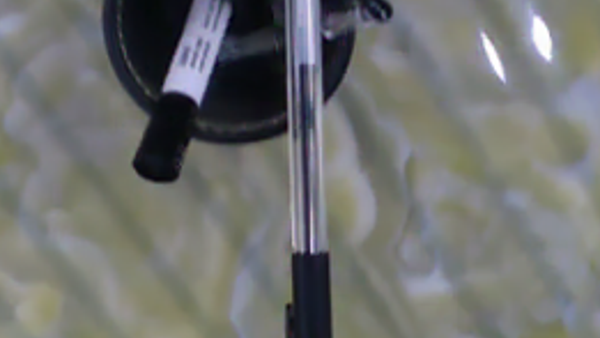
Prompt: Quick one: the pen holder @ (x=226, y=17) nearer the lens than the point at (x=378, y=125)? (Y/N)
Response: Y

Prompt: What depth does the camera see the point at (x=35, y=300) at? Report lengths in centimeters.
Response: 51.5 centimeters

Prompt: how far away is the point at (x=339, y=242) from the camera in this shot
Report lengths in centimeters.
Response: 50.2 centimeters

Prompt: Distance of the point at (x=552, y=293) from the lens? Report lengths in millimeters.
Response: 509 millimeters

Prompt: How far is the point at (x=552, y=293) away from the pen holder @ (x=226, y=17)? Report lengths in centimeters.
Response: 22.3 centimeters

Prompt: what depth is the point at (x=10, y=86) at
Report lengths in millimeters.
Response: 479 millimeters

